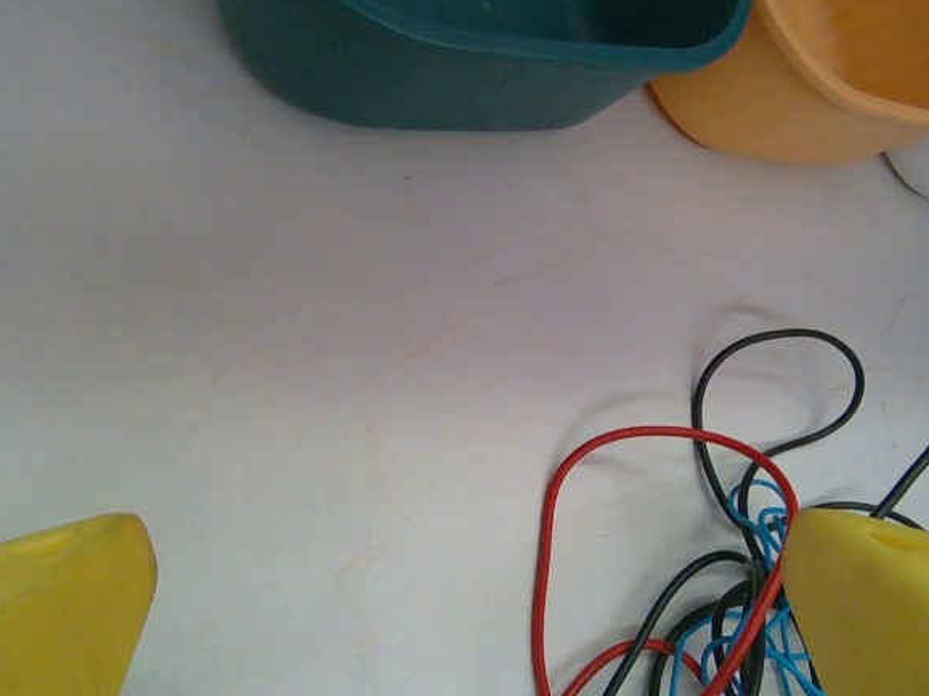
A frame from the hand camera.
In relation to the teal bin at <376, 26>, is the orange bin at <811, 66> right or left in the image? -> Right.
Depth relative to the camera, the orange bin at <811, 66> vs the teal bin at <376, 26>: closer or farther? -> Farther.
